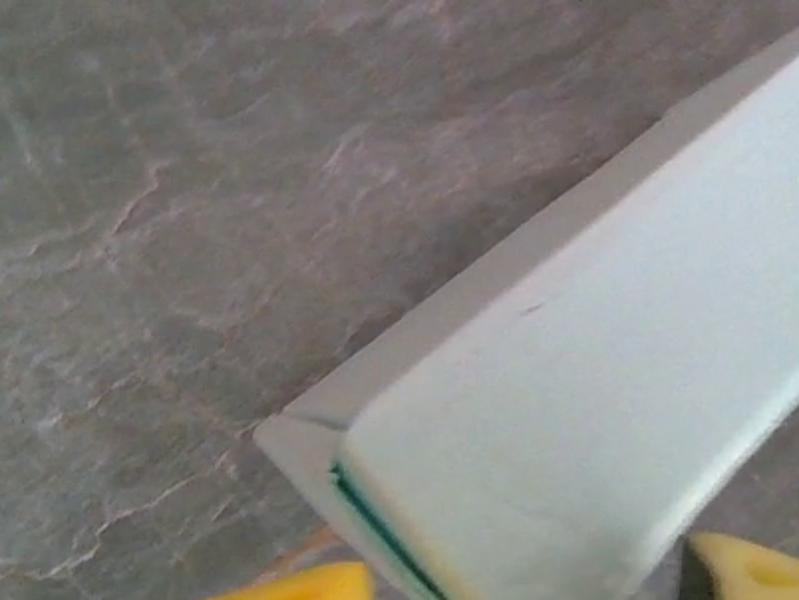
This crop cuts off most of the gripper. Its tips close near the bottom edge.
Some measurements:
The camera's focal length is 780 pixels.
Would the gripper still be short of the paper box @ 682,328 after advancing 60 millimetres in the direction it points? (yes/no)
No.
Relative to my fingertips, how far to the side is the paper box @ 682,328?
1 inch right.
